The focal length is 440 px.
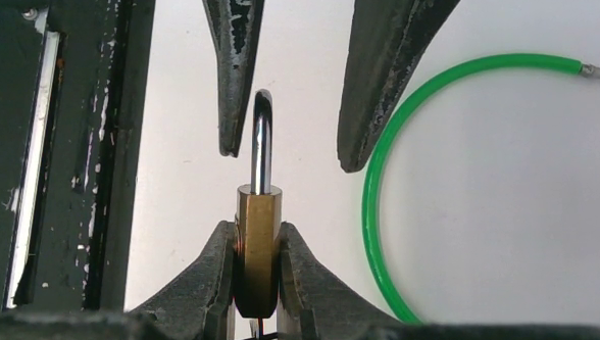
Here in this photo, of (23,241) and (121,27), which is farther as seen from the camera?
(121,27)

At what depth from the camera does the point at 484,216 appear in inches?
15.14

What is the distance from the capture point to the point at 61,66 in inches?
14.42

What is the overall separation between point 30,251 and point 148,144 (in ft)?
0.41

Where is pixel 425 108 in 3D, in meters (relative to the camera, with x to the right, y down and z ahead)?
(0.109, -0.054, 0.400)

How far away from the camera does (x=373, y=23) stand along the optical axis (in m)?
0.12

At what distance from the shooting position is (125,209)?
34.9 cm

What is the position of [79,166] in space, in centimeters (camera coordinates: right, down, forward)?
(-18.1, -0.3, 34.6)

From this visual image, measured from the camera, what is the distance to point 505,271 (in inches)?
14.81

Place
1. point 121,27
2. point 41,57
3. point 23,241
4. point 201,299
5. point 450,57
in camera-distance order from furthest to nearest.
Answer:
point 450,57
point 121,27
point 41,57
point 23,241
point 201,299

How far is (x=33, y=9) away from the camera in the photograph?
367mm

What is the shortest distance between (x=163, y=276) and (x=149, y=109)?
0.459 feet

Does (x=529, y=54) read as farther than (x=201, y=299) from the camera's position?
Yes

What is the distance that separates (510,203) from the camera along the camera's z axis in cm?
39.1

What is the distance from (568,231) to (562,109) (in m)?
0.11

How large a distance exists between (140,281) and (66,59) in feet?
0.66

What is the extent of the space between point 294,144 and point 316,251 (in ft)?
0.30

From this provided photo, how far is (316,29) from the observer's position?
40.5 cm

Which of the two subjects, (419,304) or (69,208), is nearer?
(69,208)

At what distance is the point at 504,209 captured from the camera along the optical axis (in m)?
0.39

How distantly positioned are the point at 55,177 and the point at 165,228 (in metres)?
0.10

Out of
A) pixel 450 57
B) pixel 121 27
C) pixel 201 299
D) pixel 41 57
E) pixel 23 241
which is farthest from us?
pixel 450 57

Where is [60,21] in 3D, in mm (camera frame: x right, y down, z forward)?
(-210, -130, 371)
